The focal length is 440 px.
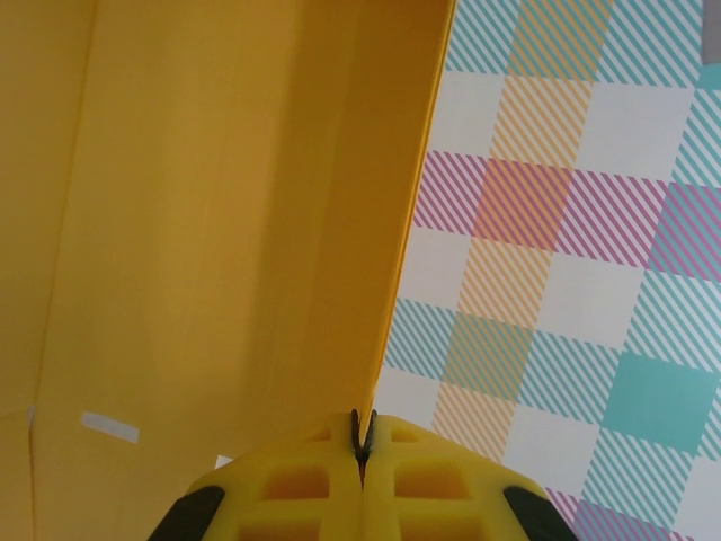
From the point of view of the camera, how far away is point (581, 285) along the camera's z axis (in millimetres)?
467

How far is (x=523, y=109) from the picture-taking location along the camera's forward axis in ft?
1.532

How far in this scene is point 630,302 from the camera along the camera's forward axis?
454mm

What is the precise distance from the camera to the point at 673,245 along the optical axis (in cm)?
43.6

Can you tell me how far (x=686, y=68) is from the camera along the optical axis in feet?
1.365

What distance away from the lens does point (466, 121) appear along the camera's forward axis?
48.7cm

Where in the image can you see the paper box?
(225, 225)

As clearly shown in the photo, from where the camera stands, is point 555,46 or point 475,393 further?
point 475,393

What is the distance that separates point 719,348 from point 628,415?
4.27 inches

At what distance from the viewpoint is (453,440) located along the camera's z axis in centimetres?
53.3

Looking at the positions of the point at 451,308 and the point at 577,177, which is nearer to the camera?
the point at 577,177

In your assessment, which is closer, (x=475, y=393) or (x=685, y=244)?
(x=685, y=244)

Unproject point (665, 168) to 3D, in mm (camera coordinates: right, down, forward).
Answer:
(305, -102, 430)

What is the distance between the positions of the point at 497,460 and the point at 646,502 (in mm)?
155

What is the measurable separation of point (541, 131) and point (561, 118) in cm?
2.2

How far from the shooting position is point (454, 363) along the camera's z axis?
1.712 feet

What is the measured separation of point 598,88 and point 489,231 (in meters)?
0.177

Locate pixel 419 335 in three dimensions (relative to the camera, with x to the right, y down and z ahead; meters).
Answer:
(0.077, 0.076, 0.532)
